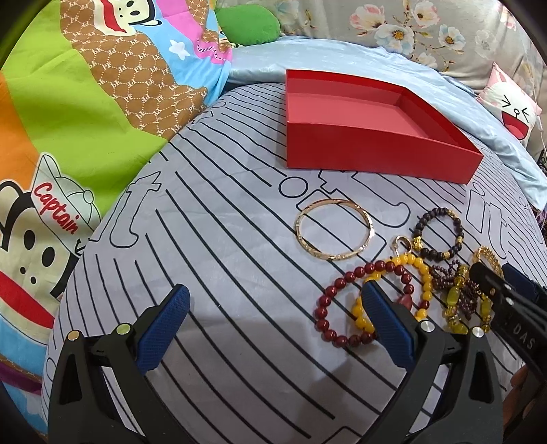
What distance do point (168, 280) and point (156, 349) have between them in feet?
0.230

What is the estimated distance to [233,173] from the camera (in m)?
0.195

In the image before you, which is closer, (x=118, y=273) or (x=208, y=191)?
(x=118, y=273)

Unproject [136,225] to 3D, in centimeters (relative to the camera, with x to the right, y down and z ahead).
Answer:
(-12.3, 0.3, 16.0)

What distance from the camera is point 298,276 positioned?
13.4 centimetres

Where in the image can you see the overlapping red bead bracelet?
(328, 307)

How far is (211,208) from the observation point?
0.169 meters

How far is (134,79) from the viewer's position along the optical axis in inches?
9.06

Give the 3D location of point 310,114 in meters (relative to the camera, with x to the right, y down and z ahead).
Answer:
(0.053, -0.156, 0.273)

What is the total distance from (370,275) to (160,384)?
155 millimetres

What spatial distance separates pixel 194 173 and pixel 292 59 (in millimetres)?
426

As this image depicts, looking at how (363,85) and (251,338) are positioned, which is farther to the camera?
(363,85)

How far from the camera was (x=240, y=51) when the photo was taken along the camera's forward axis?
0.529m

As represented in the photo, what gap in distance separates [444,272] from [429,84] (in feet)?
2.338

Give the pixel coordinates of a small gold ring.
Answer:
[404,241]

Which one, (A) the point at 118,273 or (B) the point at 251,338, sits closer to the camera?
(B) the point at 251,338

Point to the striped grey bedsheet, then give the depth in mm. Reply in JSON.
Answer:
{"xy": [212, 246], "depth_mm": 148}

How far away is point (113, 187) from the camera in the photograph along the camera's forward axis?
215mm

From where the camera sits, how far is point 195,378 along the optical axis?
0.093 metres

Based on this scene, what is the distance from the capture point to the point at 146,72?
0.798 feet
